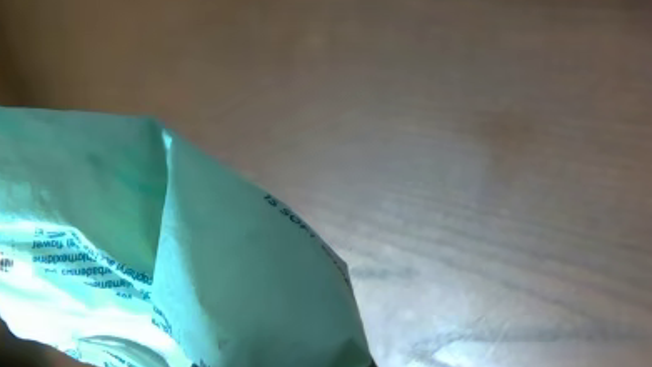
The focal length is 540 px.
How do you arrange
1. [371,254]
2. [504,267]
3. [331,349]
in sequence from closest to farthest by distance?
[331,349] → [504,267] → [371,254]

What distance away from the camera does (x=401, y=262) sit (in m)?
0.323

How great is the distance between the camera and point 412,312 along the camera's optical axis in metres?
0.327

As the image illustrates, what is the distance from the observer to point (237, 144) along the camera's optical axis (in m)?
0.347

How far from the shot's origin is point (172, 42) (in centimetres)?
34.9

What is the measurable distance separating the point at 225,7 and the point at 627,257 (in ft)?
0.852

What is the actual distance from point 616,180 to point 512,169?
4.6cm

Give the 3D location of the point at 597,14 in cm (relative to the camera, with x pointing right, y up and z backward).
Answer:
(12.6, 8.0, -26.4)

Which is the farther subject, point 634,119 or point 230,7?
point 230,7

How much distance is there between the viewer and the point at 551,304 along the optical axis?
0.978 ft

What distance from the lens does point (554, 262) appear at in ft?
0.962

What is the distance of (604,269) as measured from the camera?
0.286m

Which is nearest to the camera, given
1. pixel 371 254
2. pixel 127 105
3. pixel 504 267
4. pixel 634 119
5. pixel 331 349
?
pixel 331 349

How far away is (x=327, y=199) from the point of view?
0.332 metres

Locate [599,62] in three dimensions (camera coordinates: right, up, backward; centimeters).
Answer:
(12.8, 5.8, -26.8)

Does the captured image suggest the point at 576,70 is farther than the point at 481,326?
No

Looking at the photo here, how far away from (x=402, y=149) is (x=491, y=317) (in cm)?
10.4

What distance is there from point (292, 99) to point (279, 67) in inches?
0.83

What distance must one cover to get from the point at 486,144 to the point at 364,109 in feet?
0.224

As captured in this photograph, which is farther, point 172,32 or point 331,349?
point 172,32

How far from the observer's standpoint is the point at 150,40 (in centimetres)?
35.5

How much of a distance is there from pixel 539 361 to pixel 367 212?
0.392 ft

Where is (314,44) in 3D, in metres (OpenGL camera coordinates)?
(-0.008, 0.082, -0.315)
